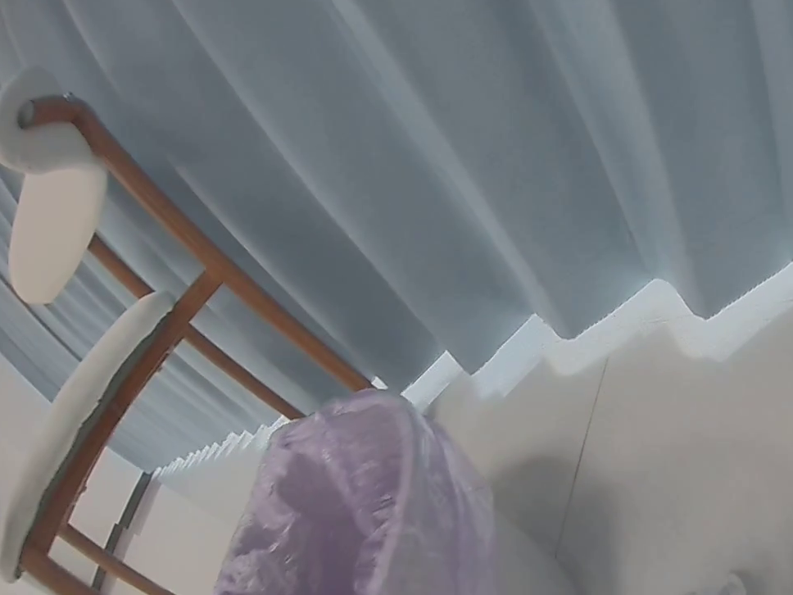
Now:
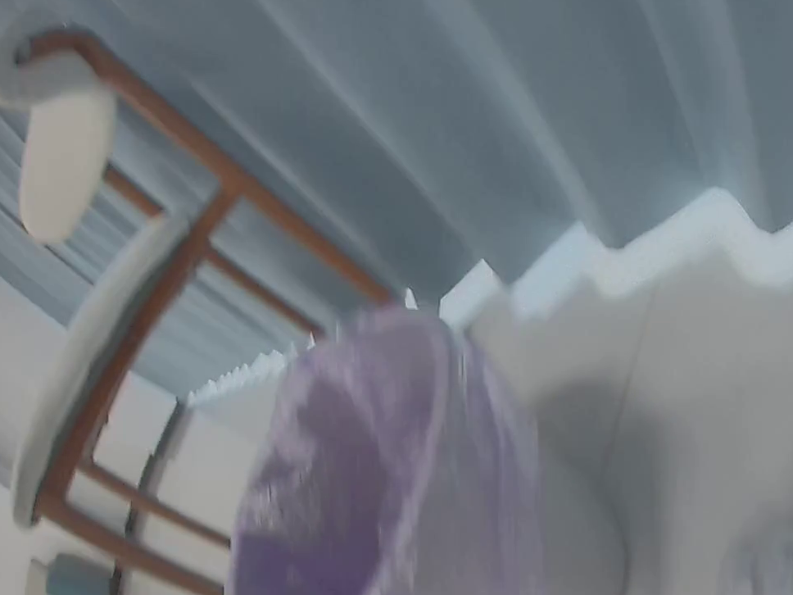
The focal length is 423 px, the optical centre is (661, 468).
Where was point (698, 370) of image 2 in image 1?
[644, 442]
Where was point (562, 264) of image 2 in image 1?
[519, 349]
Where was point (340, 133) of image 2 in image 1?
[315, 225]
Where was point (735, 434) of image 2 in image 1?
[679, 498]
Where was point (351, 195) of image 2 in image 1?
[324, 283]
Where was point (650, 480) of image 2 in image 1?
[604, 545]
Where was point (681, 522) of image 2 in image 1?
[634, 581]
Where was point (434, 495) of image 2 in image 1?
[402, 549]
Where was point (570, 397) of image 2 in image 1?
[529, 472]
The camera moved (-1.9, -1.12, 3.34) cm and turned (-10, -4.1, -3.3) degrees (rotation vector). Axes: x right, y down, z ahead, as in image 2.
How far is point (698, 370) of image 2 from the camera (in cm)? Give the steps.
Match in image 1: (644, 442)
Lens distortion: small
Corrected for the turn = (644, 442) rotated by (10, 4.1, 3.3) degrees = (678, 366)
Disparity in x = 678 - 698 = -20 px
Pixels from centre = 678 - 661 = 17 px
Depth = (focal length × move right - pixels from centre × move ahead) / disparity = (423 × (-1.9) - 17 × 3.34) / (-20) = (-803.7 - 56.78) / (-20) = -860.48 / (-20) = 43.0 cm
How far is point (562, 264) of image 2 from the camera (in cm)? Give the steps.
Match in image 1: (519, 349)
Lens distortion: too large to triangulate
Depth ≈ 60.0 cm
